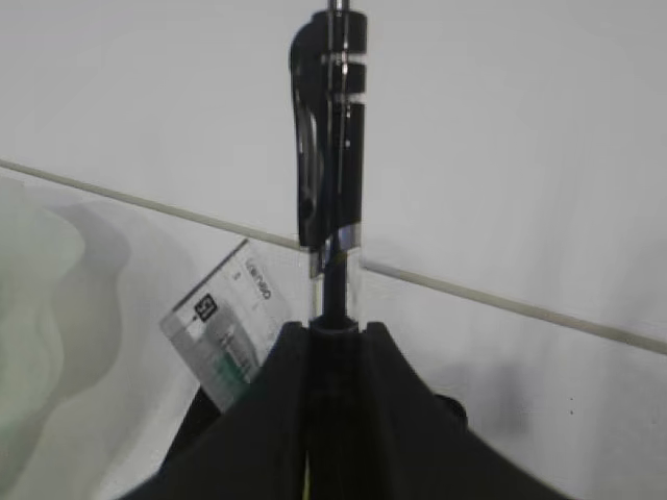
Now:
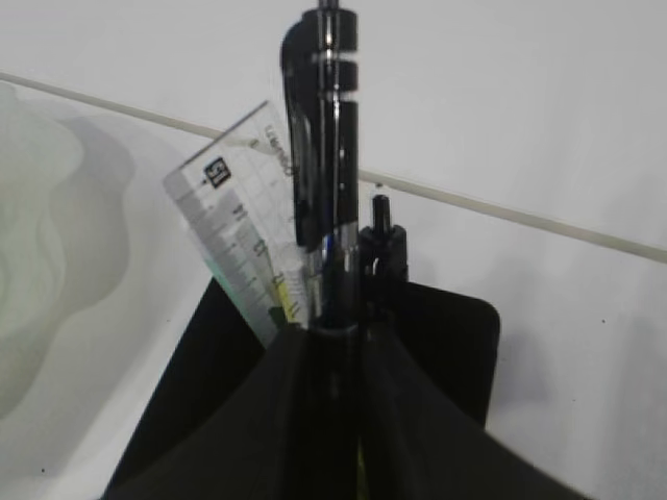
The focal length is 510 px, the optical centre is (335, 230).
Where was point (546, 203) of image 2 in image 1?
[516, 287]
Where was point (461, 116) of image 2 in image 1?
[435, 202]
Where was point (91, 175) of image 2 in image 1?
[88, 261]
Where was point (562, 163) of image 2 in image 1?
[529, 247]
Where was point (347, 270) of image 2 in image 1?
moved
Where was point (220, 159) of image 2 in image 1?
[208, 296]
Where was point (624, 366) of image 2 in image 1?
[592, 448]
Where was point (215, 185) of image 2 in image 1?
[203, 320]
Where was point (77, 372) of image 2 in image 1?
[68, 460]
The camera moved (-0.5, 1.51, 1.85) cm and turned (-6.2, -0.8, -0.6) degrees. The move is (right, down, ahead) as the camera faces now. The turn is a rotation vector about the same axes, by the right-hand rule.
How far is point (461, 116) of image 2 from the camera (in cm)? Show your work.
In image 1: (435, 202)
Lens distortion: small
With the camera's turn undone = (435, 202) rotated by (6.2, 0.8, 0.6) degrees = (444, 147)
Shift in y = 147 - 116 = 31 px
Pixels from centre = 147 - 230 = -83 px
Depth = (focal length * move down - pixels from centre * move ahead) / shift = (510 * 1.51 - (-83) * 1.85) / 31 = (770.1 - (-153.55)) / 31 = 923.65 / 31 = 29.8 cm
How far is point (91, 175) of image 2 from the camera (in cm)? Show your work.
In image 1: (88, 261)
Lens distortion: small
With the camera's turn undone = (88, 261) rotated by (6.2, 0.8, 0.6) degrees = (97, 203)
Shift in y = 203 - 175 = 28 px
Pixels from centre = 203 - 230 = -27 px
Depth = (focal length * move down - pixels from centre * move ahead) / shift = (510 * 1.51 - (-27) * 1.85) / 28 = (770.1 - (-49.95)) / 28 = 820.05 / 28 = 29.3 cm
